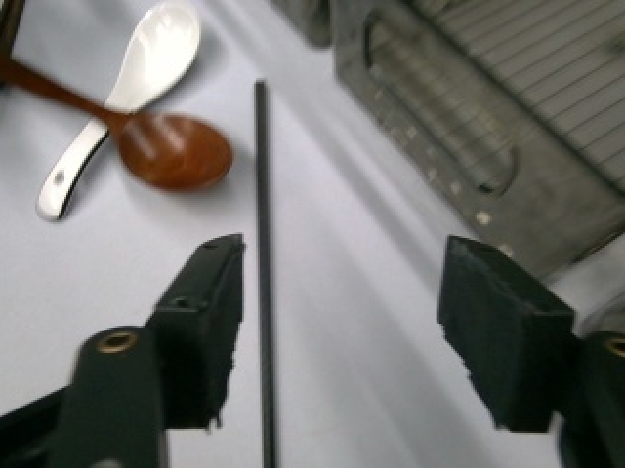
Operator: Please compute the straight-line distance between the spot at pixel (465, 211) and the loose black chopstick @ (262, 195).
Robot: Approximately 9.2 centimetres.
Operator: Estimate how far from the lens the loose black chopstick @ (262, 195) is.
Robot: Approximately 20.3 centimetres.
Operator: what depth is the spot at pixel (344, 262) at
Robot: Approximately 18.6 centimetres.
